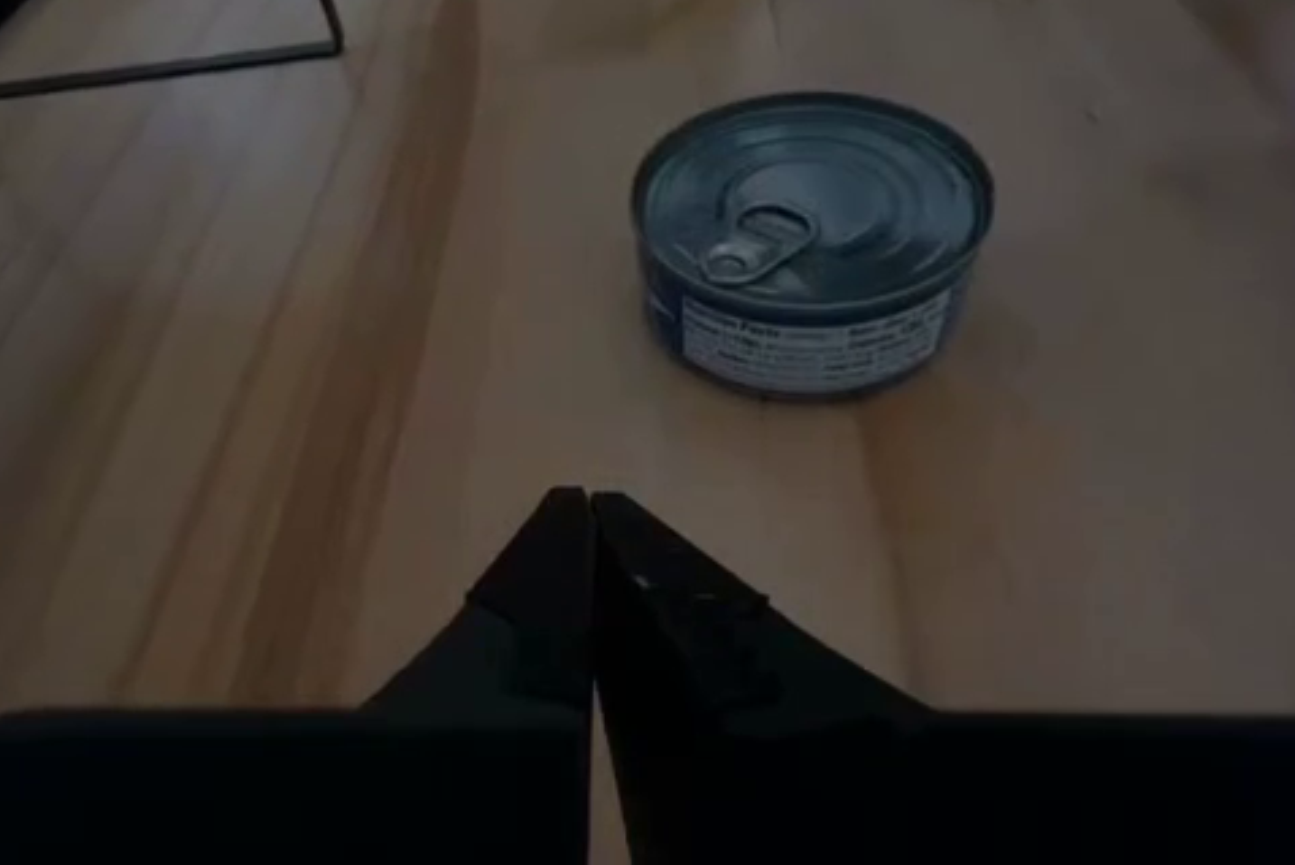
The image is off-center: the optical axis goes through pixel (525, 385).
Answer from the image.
Tell me the x, y and z of the label as seen from the camera, in metres, with x right, y down, z forward.
=> 0.058, -0.006, 0.204
